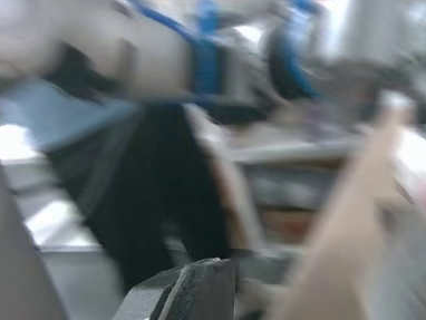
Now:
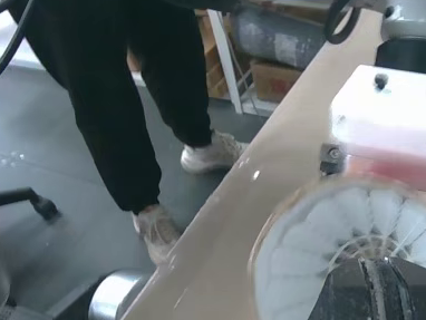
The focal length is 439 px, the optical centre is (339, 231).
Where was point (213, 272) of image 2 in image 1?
out of view
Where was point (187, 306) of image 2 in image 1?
out of view
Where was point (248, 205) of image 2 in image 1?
[313, 295]
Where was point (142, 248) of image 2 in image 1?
out of view
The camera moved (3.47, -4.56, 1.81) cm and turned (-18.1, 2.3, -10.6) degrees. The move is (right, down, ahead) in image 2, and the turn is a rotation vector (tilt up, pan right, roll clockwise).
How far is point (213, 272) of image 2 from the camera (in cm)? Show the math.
Same point in image 1: out of view, so can't triangulate
Estimated depth ≈ 29.0 cm
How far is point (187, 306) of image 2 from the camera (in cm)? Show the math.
Same point in image 1: out of view, so can't triangulate
Estimated depth ≈ 27.4 cm
